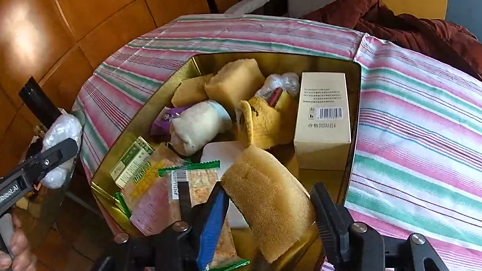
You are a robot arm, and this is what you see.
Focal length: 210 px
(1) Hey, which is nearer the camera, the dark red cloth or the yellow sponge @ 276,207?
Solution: The yellow sponge.
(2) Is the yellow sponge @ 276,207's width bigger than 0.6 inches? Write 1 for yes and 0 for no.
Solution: 1
